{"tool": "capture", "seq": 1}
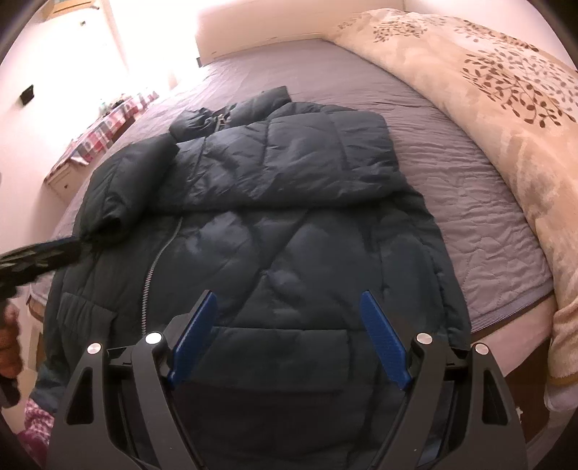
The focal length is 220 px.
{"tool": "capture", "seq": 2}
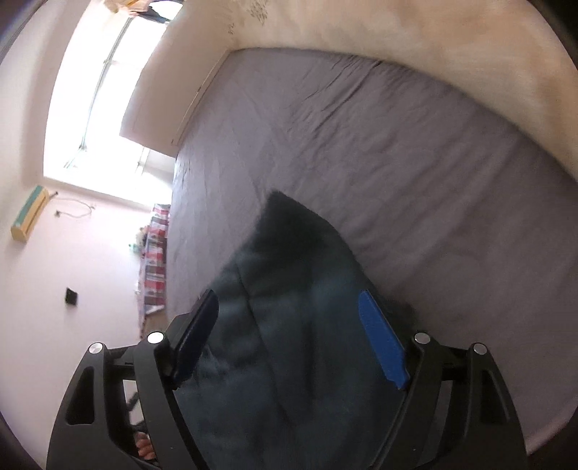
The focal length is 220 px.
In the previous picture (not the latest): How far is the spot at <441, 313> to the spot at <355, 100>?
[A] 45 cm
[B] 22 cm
A
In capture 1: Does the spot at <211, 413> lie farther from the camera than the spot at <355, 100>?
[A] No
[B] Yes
A
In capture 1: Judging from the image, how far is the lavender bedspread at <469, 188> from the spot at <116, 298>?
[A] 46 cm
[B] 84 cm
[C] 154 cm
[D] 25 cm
A
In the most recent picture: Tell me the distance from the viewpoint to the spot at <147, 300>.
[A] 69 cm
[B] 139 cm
B
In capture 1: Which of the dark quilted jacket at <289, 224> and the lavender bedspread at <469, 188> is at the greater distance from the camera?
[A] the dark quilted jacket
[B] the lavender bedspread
B
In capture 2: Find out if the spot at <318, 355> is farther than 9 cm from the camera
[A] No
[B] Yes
B
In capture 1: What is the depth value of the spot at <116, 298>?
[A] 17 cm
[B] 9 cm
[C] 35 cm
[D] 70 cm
A
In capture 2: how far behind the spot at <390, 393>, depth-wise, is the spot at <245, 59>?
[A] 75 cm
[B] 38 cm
A
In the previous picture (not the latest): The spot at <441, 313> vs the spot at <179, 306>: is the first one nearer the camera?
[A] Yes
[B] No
A
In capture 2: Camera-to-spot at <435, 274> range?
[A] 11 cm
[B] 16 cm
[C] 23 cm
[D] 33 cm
B
